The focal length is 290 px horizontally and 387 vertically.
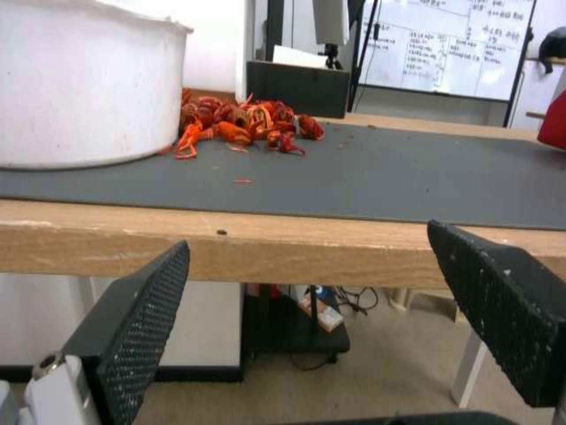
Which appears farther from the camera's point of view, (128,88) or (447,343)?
(447,343)

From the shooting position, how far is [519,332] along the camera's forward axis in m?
0.071

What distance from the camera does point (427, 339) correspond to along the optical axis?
131.9 centimetres

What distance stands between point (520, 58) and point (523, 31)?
0.543ft

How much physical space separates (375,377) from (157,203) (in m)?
1.152

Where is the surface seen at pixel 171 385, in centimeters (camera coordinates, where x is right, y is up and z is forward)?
(-39.9, -46.1, 102.0)

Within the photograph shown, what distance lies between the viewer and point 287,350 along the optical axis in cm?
113.3

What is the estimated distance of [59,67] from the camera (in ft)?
0.612

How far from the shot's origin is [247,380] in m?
1.065

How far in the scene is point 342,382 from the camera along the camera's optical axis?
43.13 inches

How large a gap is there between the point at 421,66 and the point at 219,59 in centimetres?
233.2

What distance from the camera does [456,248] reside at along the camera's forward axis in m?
0.098

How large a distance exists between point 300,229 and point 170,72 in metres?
0.171

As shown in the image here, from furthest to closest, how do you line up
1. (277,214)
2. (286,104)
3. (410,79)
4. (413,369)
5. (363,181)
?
1. (410,79)
2. (413,369)
3. (286,104)
4. (363,181)
5. (277,214)

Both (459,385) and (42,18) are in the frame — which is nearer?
(42,18)

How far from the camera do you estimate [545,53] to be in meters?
2.440

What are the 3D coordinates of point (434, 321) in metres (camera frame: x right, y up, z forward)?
(0.759, -0.403, 1.424)

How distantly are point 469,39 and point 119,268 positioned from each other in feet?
10.128

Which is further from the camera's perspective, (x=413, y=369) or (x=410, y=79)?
(x=410, y=79)

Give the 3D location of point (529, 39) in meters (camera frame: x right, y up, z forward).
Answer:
(2.140, 1.140, 2.470)

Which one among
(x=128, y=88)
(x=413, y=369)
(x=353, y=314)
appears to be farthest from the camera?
(x=353, y=314)

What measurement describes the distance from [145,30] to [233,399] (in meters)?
0.986

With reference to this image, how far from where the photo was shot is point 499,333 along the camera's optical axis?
0.256ft
